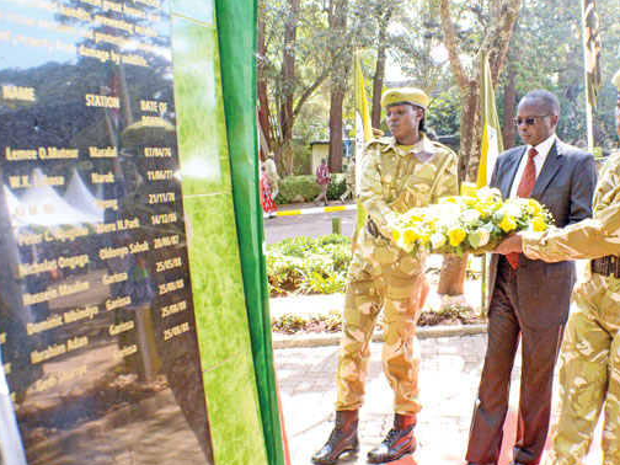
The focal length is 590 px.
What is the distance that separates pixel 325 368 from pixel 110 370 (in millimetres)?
4406

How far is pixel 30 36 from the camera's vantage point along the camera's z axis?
127 centimetres

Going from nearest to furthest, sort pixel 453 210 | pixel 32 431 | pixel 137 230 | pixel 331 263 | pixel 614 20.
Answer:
1. pixel 32 431
2. pixel 137 230
3. pixel 453 210
4. pixel 331 263
5. pixel 614 20

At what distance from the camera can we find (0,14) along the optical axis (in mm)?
1212

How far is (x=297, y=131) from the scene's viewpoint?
34.8m

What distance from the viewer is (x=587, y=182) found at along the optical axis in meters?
3.12

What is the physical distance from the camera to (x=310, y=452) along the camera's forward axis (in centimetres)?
396

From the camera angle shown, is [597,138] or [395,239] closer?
[395,239]

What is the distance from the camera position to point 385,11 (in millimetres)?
21089

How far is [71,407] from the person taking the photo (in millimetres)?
1345

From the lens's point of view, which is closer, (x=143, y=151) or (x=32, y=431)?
(x=32, y=431)

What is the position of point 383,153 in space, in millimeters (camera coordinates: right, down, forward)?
(483, -517, 3870)

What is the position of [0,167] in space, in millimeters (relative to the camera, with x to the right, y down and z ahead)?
(-580, -120, 1210)

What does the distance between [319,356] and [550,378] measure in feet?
10.5

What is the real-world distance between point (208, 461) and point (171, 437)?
0.58 ft

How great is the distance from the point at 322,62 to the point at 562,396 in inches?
816

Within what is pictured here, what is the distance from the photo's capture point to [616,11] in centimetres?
2553

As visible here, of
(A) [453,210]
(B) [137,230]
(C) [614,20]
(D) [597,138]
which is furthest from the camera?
(D) [597,138]

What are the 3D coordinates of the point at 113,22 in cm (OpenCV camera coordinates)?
(-45, -49, 147)

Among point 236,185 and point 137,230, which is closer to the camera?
point 137,230

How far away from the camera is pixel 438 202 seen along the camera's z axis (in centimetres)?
371

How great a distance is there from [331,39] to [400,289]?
1842cm

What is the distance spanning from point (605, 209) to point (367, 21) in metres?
19.6
